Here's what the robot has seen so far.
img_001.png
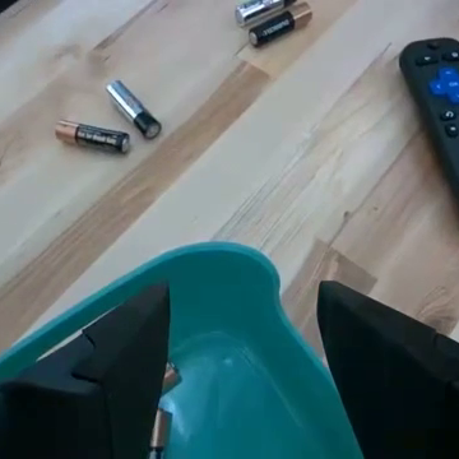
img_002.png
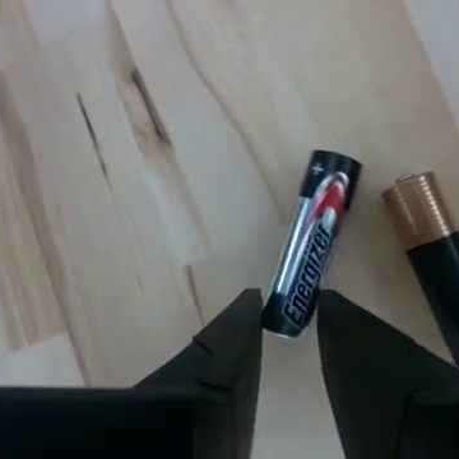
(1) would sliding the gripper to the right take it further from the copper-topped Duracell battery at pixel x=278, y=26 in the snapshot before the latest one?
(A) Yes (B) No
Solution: (B)
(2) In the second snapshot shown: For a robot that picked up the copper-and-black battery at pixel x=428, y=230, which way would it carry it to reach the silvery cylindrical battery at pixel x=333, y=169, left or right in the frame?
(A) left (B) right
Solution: (A)
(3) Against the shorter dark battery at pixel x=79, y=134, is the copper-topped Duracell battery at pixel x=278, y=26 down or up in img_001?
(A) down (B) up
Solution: (B)
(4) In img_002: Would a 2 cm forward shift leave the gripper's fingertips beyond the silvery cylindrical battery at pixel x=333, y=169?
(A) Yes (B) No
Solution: (A)
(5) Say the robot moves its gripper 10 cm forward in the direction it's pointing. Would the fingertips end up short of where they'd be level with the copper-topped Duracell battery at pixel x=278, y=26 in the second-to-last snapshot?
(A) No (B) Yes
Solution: (B)
